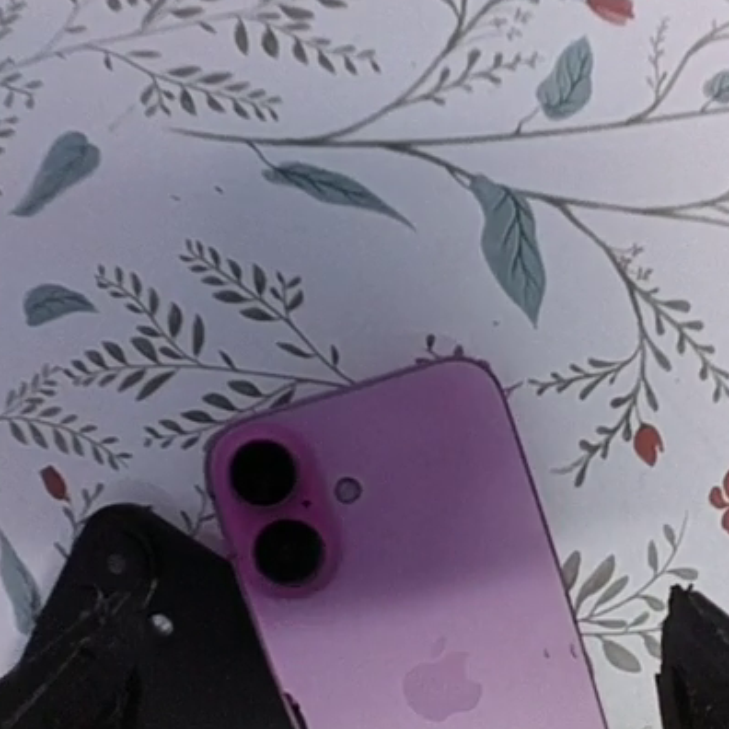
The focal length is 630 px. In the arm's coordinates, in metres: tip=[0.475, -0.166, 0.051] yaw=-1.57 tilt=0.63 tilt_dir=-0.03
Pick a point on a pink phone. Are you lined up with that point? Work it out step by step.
Pink phone: at (383, 523)
Going straight down, the gripper lands at: (404, 579)
Error right in the picture ≈ -0.005 m
Error up in the picture ≈ 0.013 m
Picture right, in the arm's axes = (cos(yaw), sin(yaw)) = (cos(-1.57), sin(-1.57)) = (0.001, -1.000)
Picture up, in the arm's axes = (-sin(yaw), cos(yaw)) = (1.000, 0.001)
Move = error right × picture right + error up × picture up = -0.005 × (0.001, -1.000) + 0.013 × (1.000, 0.001) = (0.013, 0.005) m
Target = tip + move = (0.475, -0.166) + (0.013, 0.005) = (0.488, -0.161) m
Distance to move = √(0.013² + 0.005²) = 0.014 m
Lined up (within 0.02 m)? 0.014 < 0.02, so yes
